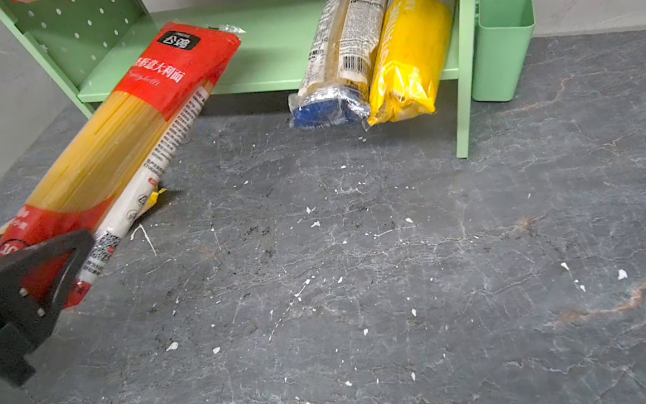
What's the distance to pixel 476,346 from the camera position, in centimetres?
About 32.4 cm

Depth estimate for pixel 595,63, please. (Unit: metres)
About 0.499 m

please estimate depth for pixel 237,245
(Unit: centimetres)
About 46.7 cm

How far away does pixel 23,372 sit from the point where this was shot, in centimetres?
About 26.1 cm

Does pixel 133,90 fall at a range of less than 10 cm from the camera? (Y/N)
N

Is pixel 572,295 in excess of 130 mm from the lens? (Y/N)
Y

